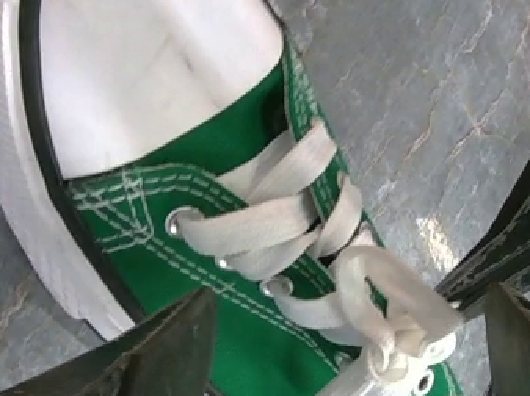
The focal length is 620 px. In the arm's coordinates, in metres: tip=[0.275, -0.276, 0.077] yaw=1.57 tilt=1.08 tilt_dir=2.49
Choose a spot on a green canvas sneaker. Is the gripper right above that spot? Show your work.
Green canvas sneaker: pixel (163, 160)
Where the gripper would land: (280, 287)
Error right in the picture ~ -0.031 m
Error up in the picture ~ 0.035 m
Picture right, in the arm's axes = (cos(yaw), sin(yaw)) = (cos(1.57), sin(1.57)) = (0.001, 1.000)
Picture up, in the arm's axes = (-sin(yaw), cos(yaw)) = (-1.000, 0.001)
Move = error right * picture right + error up * picture up = -0.031 * (0.001, 1.000) + 0.035 * (-1.000, 0.001) = (-0.035, -0.031) m
Goal = tip + move = (0.275, -0.276) + (-0.035, -0.031) = (0.240, -0.307) m
Length of the move = sqrt((-0.035)**2 + (-0.031)**2) = 0.047 m
Lined up (within 0.02 m)? 0.047 >= 0.02, so no
